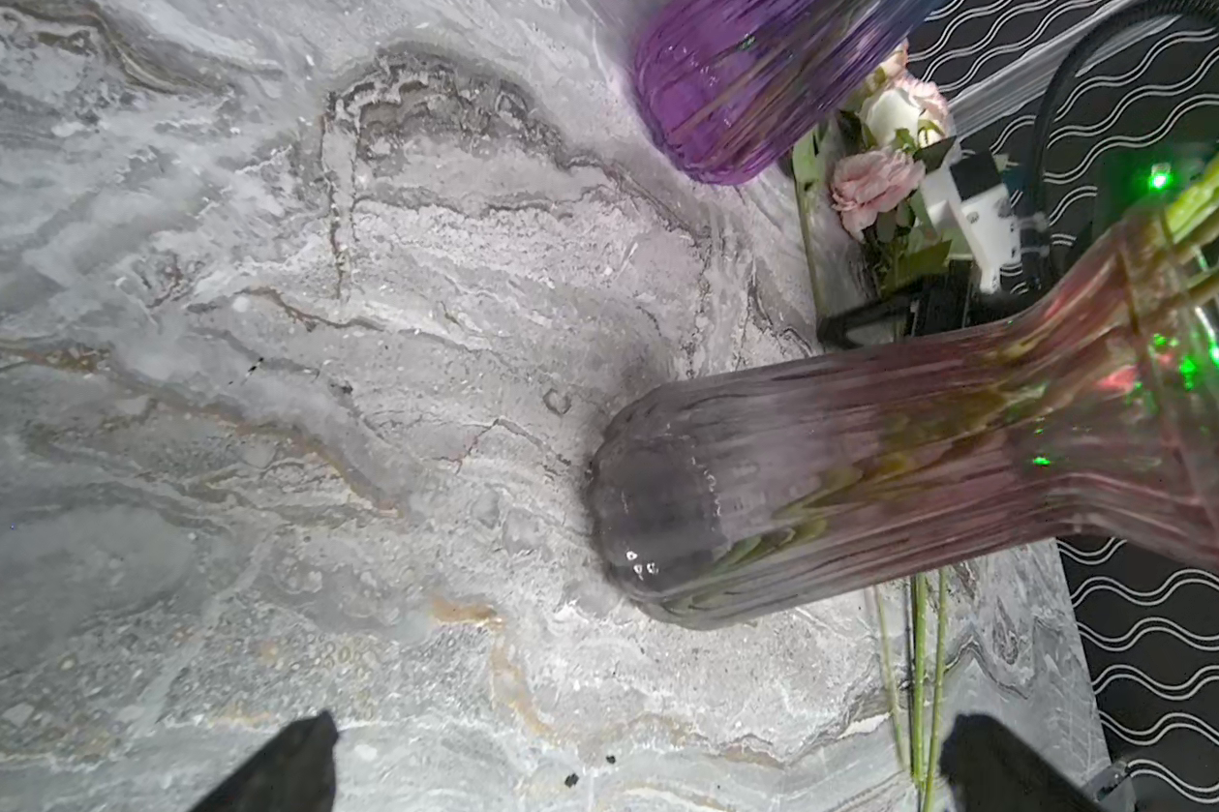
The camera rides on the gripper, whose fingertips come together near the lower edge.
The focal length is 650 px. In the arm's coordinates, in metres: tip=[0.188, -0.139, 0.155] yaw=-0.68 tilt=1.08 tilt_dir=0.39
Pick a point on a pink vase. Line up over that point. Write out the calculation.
Pink vase: pixel (788, 484)
Where the gripper would land: (323, 728)
Error right in the picture: about 0.105 m
Error up in the picture: about 0.069 m
Picture right, in the arm's axes = (cos(yaw), sin(yaw)) = (cos(-0.68), sin(-0.68)) = (0.778, -0.629)
Picture up, in the arm's axes = (-sin(yaw), cos(yaw)) = (0.629, 0.778)
Move = error right * picture right + error up * picture up = 0.105 * (0.778, -0.629) + 0.069 * (0.629, 0.778) = (0.125, -0.012) m
New position = tip + move = (0.188, -0.139) + (0.125, -0.012) = (0.313, -0.151) m
Distance to move = sqrt(0.125^2 + (-0.012)^2) = 0.126 m
Lined up before the move (within 0.02 m)? 0.126 >= 0.02, so no
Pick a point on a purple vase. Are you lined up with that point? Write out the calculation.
Purple vase: pixel (775, 37)
Where the gripper would land: (323, 728)
Error right in the picture: about 0.139 m
Error up in the picture: about 0.305 m
Picture right, in the arm's axes = (cos(yaw), sin(yaw)) = (cos(-0.68), sin(-0.68)) = (0.778, -0.629)
Picture up, in the arm's axes = (-sin(yaw), cos(yaw)) = (0.629, 0.778)
Move = error right * picture right + error up * picture up = 0.139 * (0.778, -0.629) + 0.305 * (0.629, 0.778) = (0.300, 0.150) m
New position = tip + move = (0.188, -0.139) + (0.300, 0.150) = (0.488, 0.011) m
Distance to move = sqrt(0.300^2 + 0.150^2) = 0.335 m
Lined up (within 0.02 m)? 0.335 >= 0.02, so no
